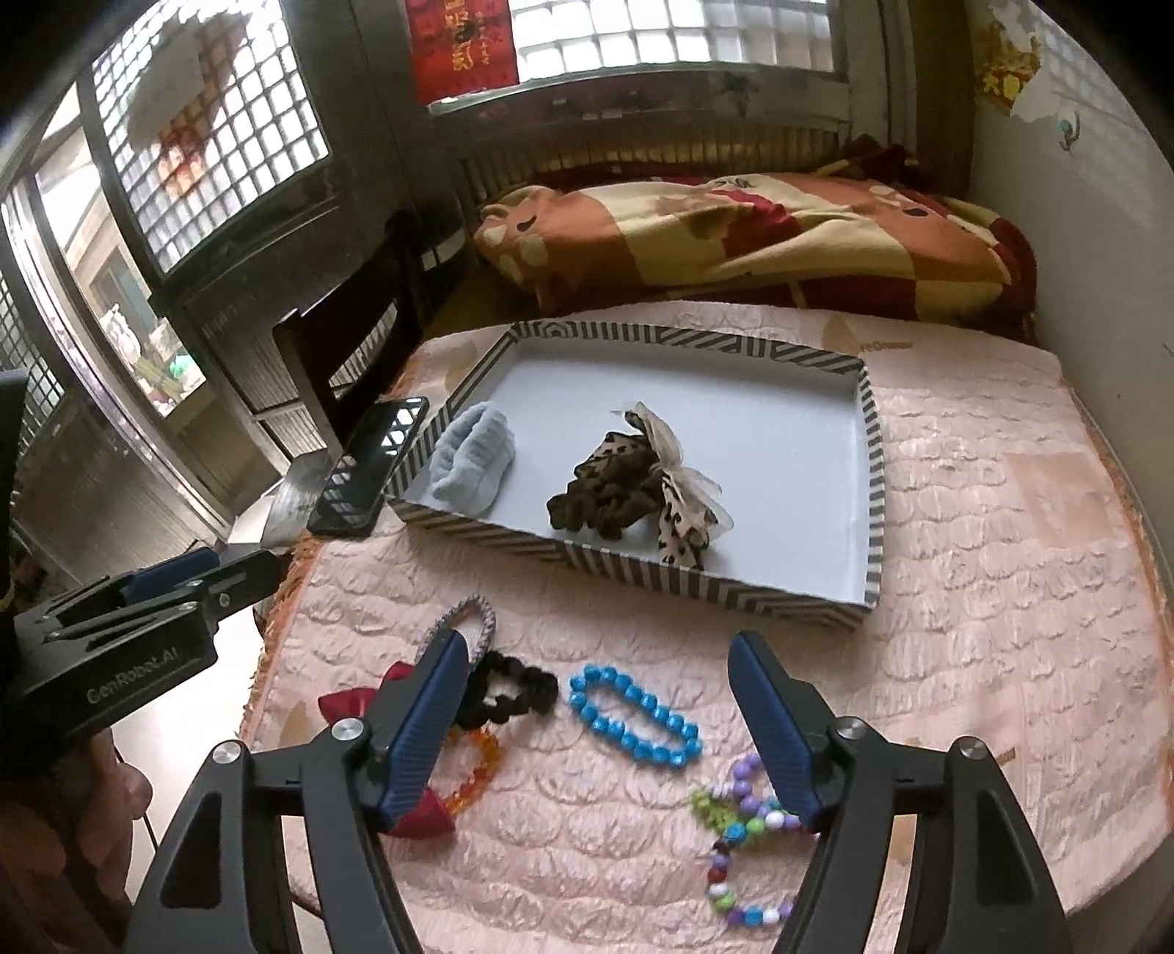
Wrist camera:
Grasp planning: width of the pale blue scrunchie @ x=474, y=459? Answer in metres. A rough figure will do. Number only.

0.05

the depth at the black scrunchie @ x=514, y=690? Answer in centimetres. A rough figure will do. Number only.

24

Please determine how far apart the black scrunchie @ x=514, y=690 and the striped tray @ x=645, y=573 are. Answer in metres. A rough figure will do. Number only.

0.10

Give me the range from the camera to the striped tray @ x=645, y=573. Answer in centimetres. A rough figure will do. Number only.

24

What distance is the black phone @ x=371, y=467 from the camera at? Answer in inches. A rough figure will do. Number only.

14

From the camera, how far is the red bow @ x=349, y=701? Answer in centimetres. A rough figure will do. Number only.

22

